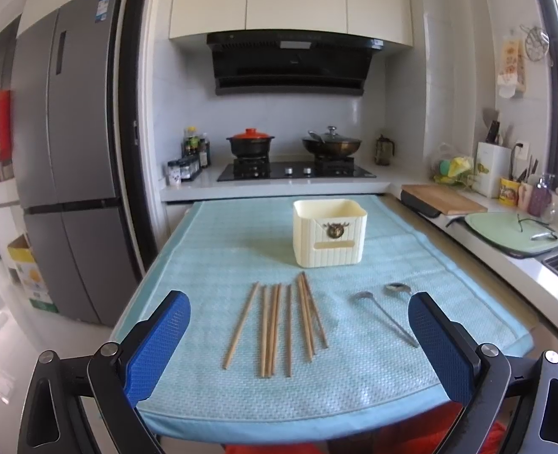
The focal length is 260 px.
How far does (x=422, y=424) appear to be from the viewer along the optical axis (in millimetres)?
264

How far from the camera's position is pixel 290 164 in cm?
144.0

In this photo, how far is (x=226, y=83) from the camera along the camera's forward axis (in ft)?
4.29

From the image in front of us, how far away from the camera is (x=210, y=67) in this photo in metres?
1.34

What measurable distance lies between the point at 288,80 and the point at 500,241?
1303 millimetres

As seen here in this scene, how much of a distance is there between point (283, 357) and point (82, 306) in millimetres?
1511

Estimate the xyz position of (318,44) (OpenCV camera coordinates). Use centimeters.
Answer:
(18.7, -92.0, 107.6)

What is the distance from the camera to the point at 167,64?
994 mm

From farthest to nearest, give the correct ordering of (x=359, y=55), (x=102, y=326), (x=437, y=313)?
(x=102, y=326) → (x=359, y=55) → (x=437, y=313)

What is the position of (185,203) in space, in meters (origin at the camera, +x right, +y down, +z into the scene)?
(-0.409, -0.099, 1.086)

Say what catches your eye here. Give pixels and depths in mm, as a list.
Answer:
- desk [224, 244]: 721 mm
- cream holder [328, 233]: 568 mm

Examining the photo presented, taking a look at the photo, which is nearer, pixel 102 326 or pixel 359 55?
pixel 359 55

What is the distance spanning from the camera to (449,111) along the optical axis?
104.2 centimetres

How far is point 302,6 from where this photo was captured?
0.92 metres

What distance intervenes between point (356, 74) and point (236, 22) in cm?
74.1

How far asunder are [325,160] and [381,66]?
32.64 inches

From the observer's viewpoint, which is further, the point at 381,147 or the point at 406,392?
the point at 381,147

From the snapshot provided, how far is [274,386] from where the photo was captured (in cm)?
31.7
